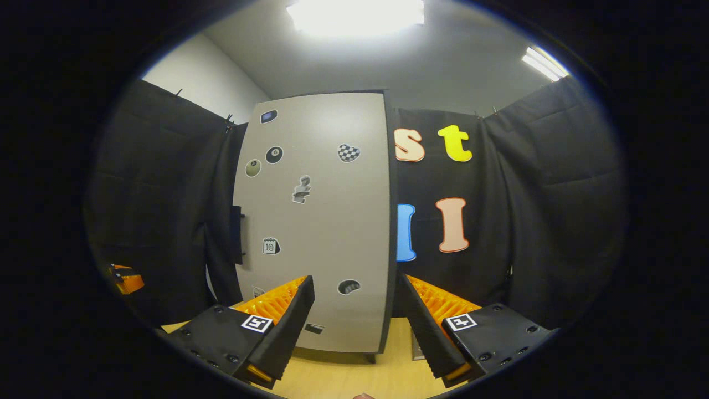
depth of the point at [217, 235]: 684 mm
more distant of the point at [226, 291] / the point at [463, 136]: the point at [463, 136]
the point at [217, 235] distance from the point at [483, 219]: 1350 mm
